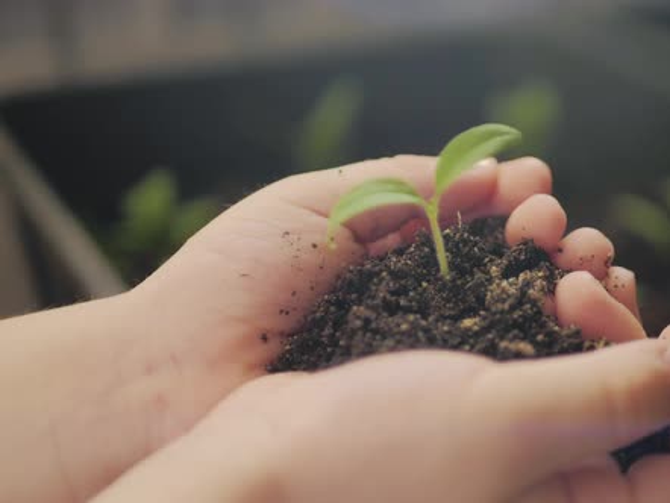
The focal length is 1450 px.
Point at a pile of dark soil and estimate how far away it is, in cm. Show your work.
Pixel: (444, 309)
Opposite edges: (320, 300), (602, 343)
Size in the image = sqrt((602 - 320)^2 + (343 - 300)^2) = 285 px
Actual size ≈ 6.6 cm
Depth = focal length * actual size / size in the image = 1450 * 6.6 / 285 = 33.6 cm
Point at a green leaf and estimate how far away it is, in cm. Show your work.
Pixel: (372, 200)
Opposite edges: (329, 215), (411, 185)
Size in the image = sqrt((411 - 329)^2 + (215 - 185)^2) = 87 px
Actual size ≈ 1.9 cm
Depth = focal length * actual size / size in the image = 1450 * 1.9 / 87 = 31.7 cm
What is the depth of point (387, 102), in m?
0.70
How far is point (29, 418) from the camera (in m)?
0.36
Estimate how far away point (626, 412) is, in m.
0.29
